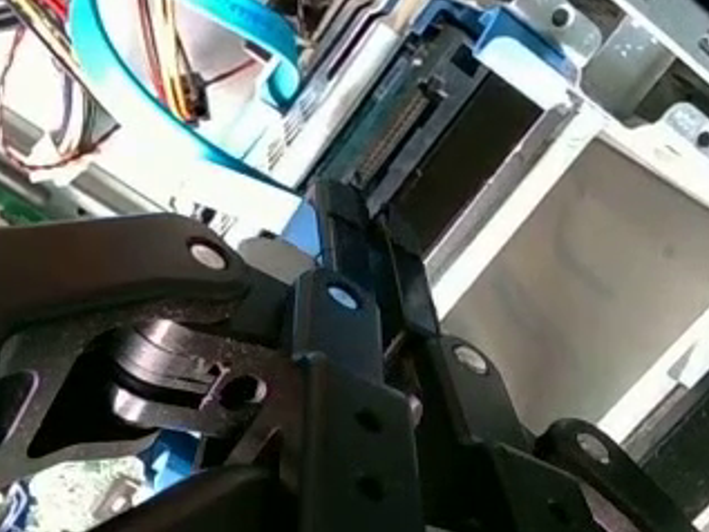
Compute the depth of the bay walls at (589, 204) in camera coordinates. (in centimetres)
28.0 cm
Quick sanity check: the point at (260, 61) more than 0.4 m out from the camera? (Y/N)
N
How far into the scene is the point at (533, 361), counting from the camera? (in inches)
10.2 in
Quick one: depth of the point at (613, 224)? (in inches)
10.1 in
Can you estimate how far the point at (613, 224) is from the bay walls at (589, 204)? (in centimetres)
2.4 cm
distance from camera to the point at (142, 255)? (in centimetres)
10.6 cm
